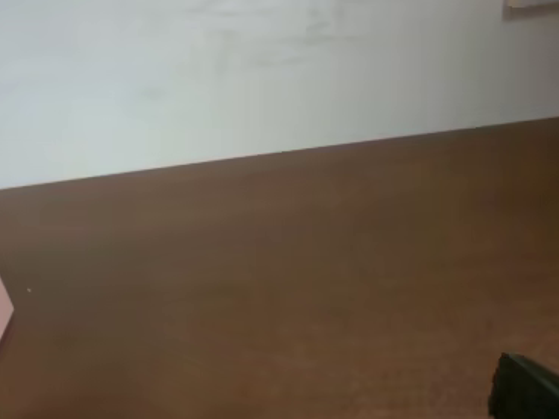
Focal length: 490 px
- Assess if the spot at pixel (421, 391) is at a larger distance from the camera than the spot at pixel (229, 76).
- nope
- Between the spot at pixel (380, 371) and the spot at pixel (226, 201), which is at greater depth?
- the spot at pixel (226, 201)
- farther from camera: the spot at pixel (243, 276) than the spot at pixel (327, 176)?
- nope
- how far the spot at pixel (243, 276) from the spot at pixel (327, 176)
Roughly is fine. Say it as you would aloud.
- eight inches
- Estimate the camera's range to the spot at pixel (193, 170). Roughly is fine. Say it as you would aloud.
- twenty-four inches
- Could you tell me how far apart the spot at pixel (193, 170) and the spot at pixel (380, 371) really are? Roughly is fine. Say it as you would aloud.
- fourteen inches
